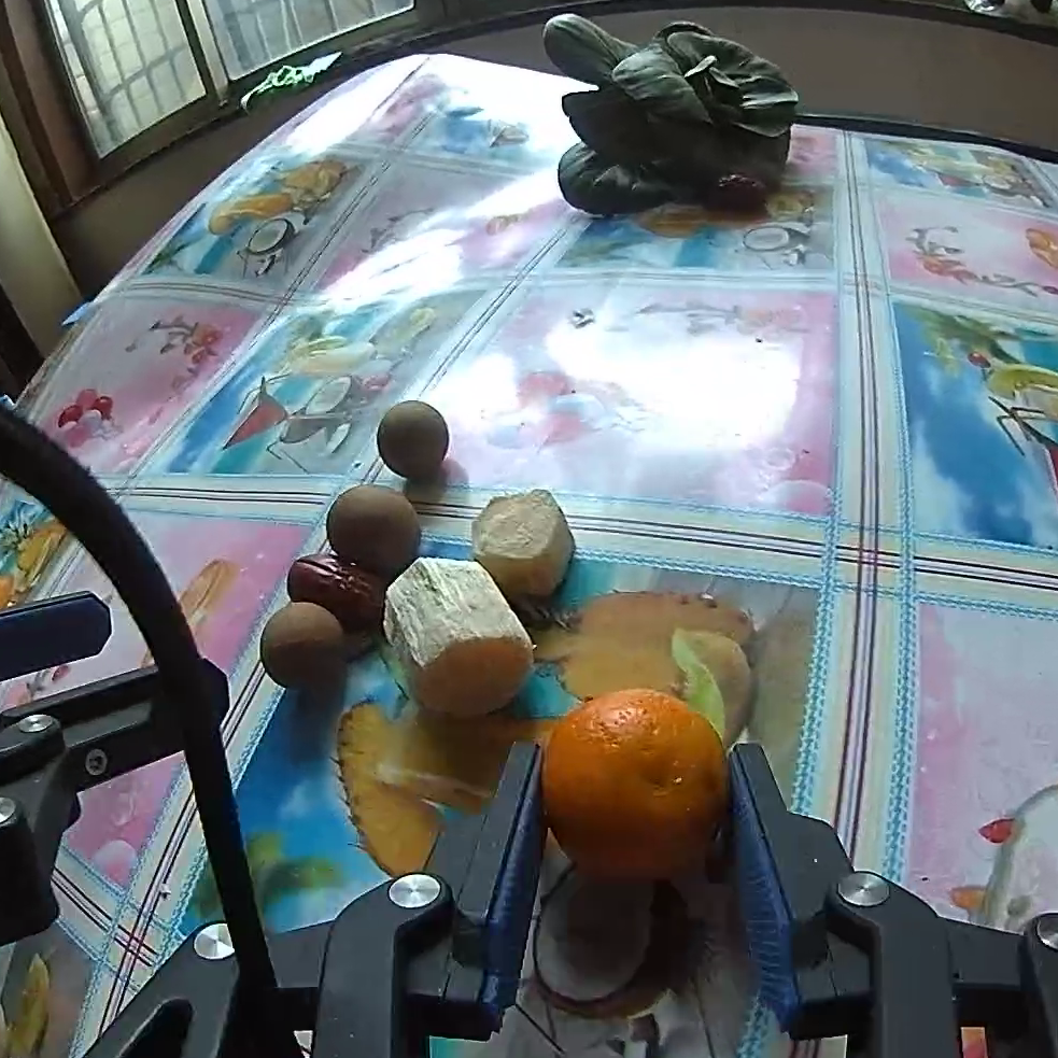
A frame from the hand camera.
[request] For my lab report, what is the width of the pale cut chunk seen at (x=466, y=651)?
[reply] Close to 2.6 centimeters.
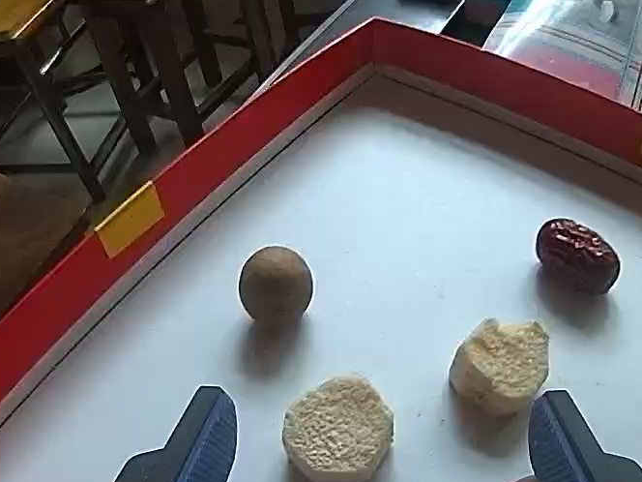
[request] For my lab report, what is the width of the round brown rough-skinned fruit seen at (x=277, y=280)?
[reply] Close to 2.1 centimeters.
